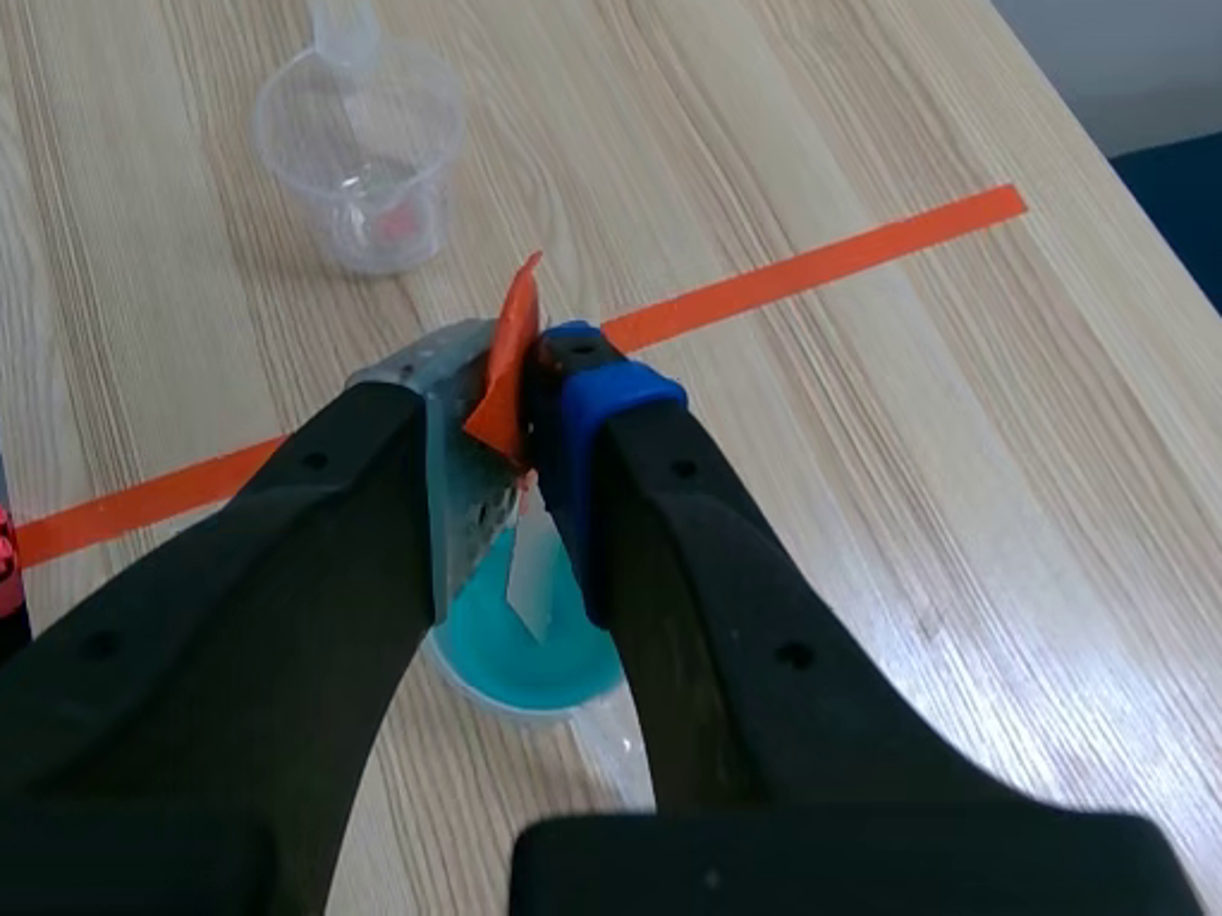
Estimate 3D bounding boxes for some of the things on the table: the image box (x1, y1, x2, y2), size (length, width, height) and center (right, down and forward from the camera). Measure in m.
1. clear plastic measuring cup: [253, 0, 464, 275]; [0.174, 0.101, 0.082]; [-0.132, -0.178, 0.453] m

